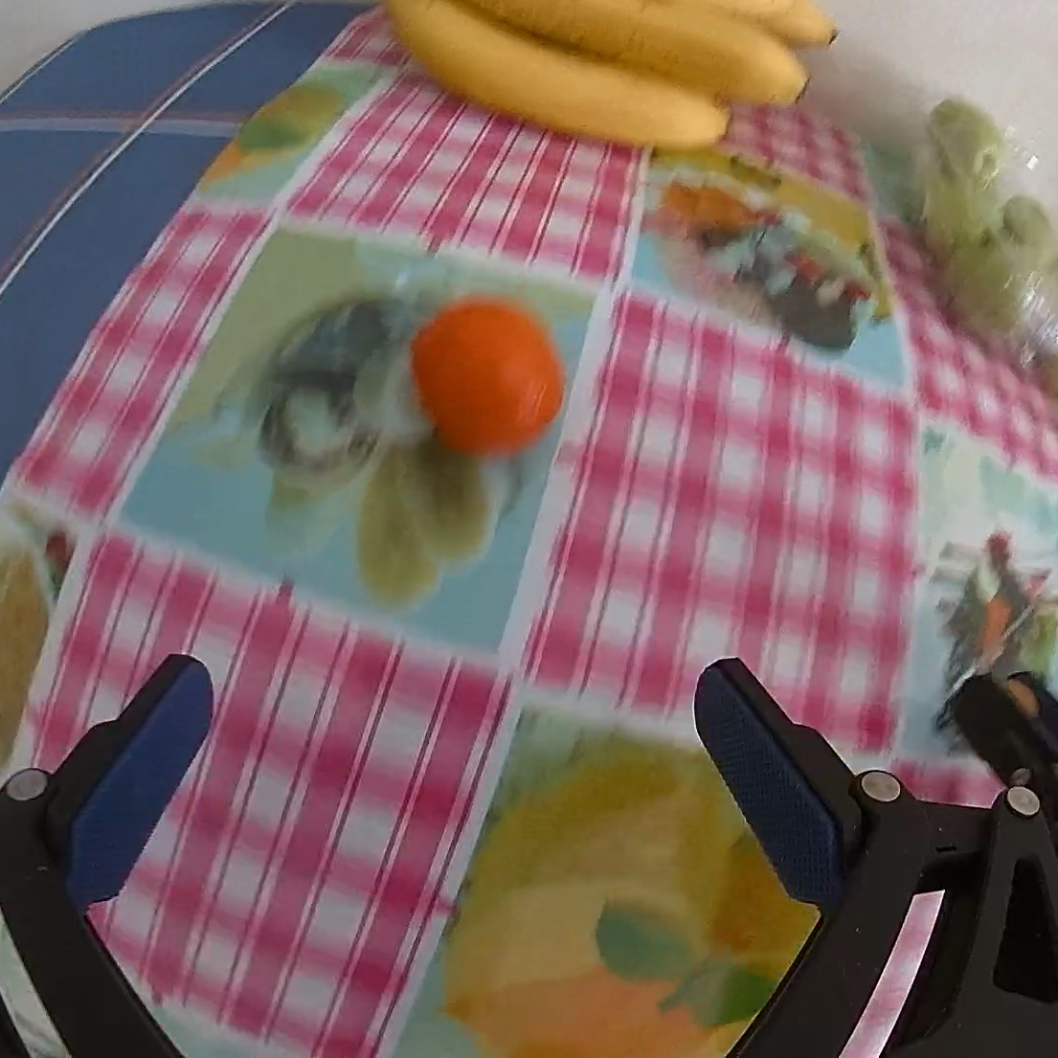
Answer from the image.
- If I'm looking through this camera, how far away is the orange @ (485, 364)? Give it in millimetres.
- Approximately 129 mm.
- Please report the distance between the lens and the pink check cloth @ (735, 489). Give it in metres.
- Approximately 0.156 m.
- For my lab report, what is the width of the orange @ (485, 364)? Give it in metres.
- Approximately 0.035 m.
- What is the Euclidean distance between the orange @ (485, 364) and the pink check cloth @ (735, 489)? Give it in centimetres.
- Approximately 8.4 cm.
